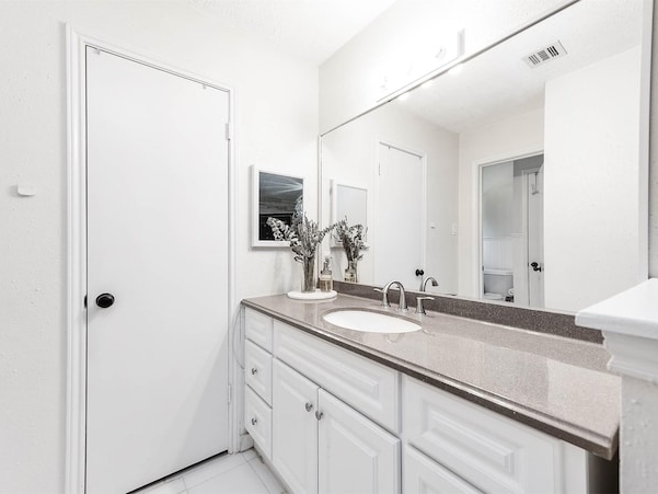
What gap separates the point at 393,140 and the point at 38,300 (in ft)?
5.91

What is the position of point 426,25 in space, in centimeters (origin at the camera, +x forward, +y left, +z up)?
(138, -45, 102)

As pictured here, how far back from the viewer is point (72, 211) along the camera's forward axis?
1.23 metres

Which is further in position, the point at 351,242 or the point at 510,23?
the point at 351,242

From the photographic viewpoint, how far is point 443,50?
132 centimetres

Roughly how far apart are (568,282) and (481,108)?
0.77m

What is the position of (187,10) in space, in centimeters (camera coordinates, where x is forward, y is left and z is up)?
(154, 74, 123)

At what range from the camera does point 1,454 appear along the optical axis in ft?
3.69

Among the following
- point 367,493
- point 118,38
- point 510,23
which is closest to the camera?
point 367,493

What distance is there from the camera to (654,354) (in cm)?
39

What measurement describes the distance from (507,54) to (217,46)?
1.44 m

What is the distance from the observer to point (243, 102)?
1.73m

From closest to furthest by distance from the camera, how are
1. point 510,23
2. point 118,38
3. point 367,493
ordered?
point 367,493, point 510,23, point 118,38

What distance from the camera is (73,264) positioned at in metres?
1.24

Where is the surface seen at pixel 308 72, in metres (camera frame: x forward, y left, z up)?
(2.02, 0.14, 1.18)

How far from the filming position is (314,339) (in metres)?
1.12

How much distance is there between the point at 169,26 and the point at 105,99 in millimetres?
522

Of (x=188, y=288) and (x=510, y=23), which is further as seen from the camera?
(x=188, y=288)

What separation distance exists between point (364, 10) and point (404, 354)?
68.6 inches

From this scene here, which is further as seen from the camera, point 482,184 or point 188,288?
point 188,288

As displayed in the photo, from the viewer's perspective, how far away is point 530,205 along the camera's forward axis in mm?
1097

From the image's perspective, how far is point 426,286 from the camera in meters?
1.47

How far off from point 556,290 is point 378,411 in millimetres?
737
